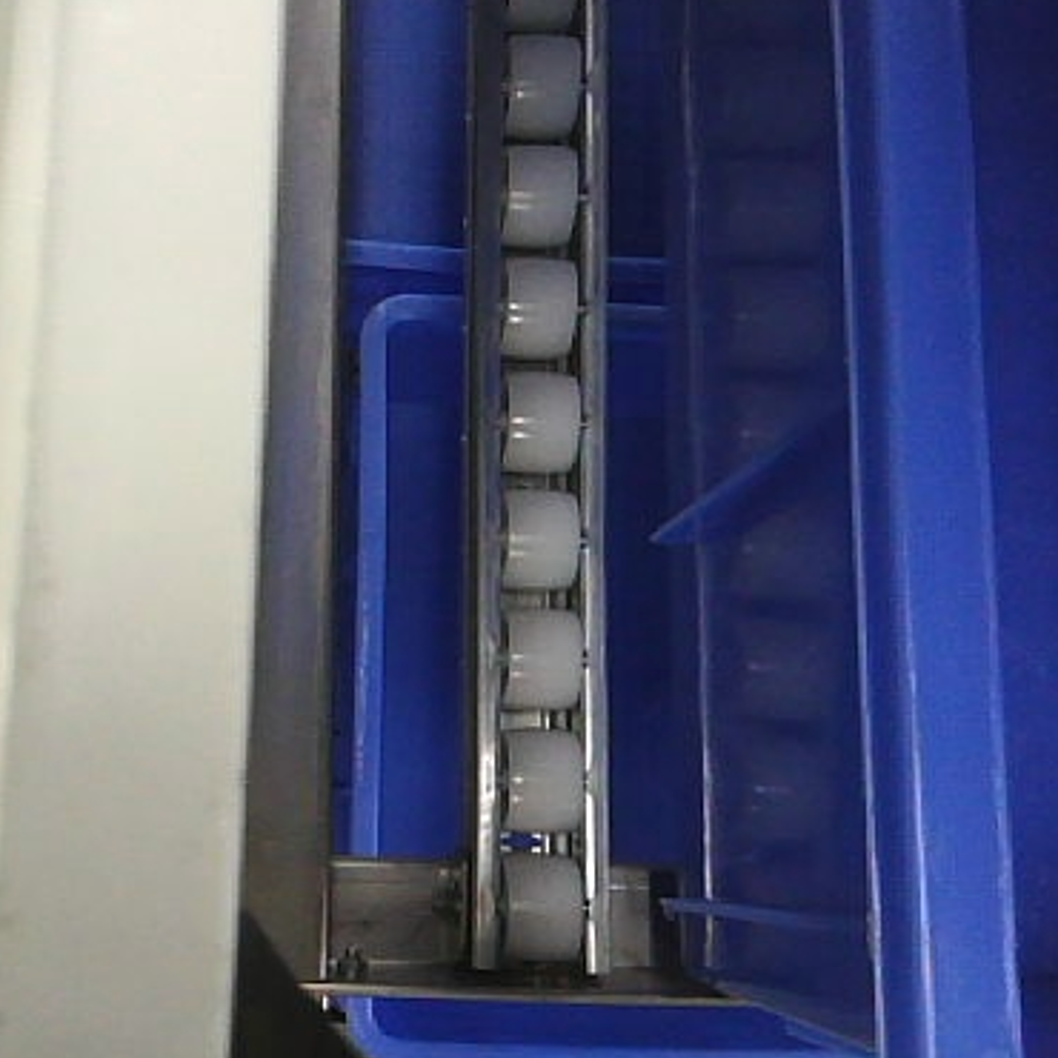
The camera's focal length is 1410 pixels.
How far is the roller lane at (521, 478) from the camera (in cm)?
41.0
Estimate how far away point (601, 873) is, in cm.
39.2
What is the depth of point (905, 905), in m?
0.208
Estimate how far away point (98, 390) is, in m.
0.091
